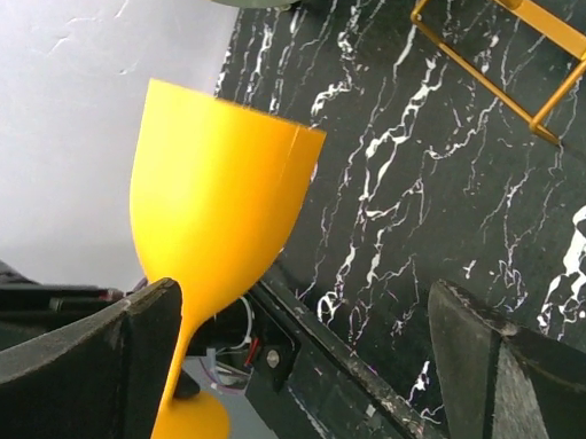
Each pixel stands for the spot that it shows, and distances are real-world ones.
[request] distance the point at <364, 268> and the point at <501, 297>
[reply] 5.7 in
[request] Give the depth of the point at <161, 328> relative to the camera.
[reply] 5.2 in
[request] I need to know: is the point at <551, 69> over 8 in from the camera? Write 1 for yes and 0 for no.
[reply] 1
[request] Which of the point at <534, 44> and the point at <131, 2> is at the greater distance from the camera?
[reply] the point at <131, 2>
[request] Tell me how far into the scene the point at <364, 268> sits, measured from the camera.
[reply] 18.8 in
[request] Tell me the distance from the camera to the point at <501, 297>.
[reply] 14.3 in
[request] Roughly how far is the point at <534, 44> from the point at <551, 88> in the actual scene?
[reply] 1.6 in
